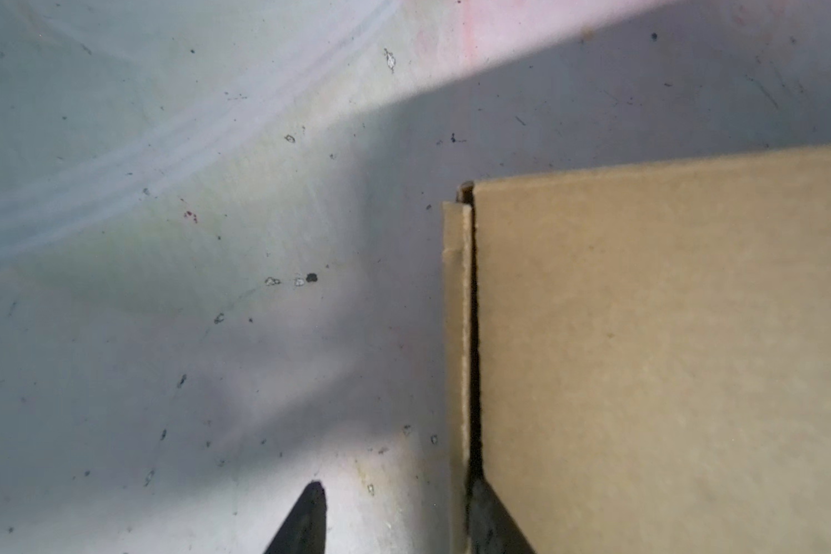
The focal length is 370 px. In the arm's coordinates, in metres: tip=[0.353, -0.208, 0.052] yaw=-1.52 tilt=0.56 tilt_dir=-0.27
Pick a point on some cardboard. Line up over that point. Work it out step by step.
Cardboard: at (695, 315)
Spot straight below the gripper: (367, 438)
Error right in the image ≈ 0.078 m
Error up in the image ≈ 0.042 m
Image right, in the arm's axes = (cos(yaw), sin(yaw)) = (cos(-1.52), sin(-1.52)) = (0.051, -0.999)
Image up, in the arm's axes = (-sin(yaw), cos(yaw)) = (0.999, 0.051)
Move = error right · image right + error up · image up = 0.078 · (0.051, -0.999) + 0.042 · (0.999, 0.051) = (0.046, -0.076) m
Goal = tip + move = (0.353, -0.208) + (0.046, -0.076) = (0.399, -0.284) m
Length of the move = √(0.046² + (-0.076)²) = 0.089 m
Already lined up (within 0.02 m)? 0.089 ≥ 0.02, so no
